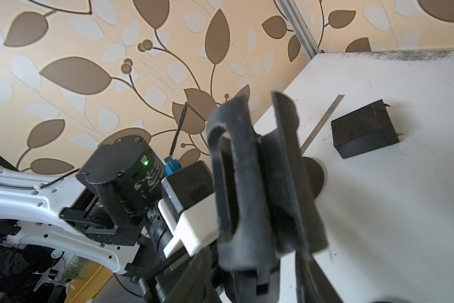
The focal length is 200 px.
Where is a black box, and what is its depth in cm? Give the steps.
Pixel: (363, 131)
Endpoints: (354, 111), (369, 151)
Size in the image = sqrt((369 - 354)**2 + (151 - 111)**2) = 43 px
Physical size ~ 7.8 cm
Distance from the camera = focal length * physical size / size in the image = 200 * 7.8 / 43 = 36.3 cm
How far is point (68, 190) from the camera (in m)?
0.269
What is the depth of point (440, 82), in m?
0.363
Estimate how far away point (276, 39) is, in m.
0.713
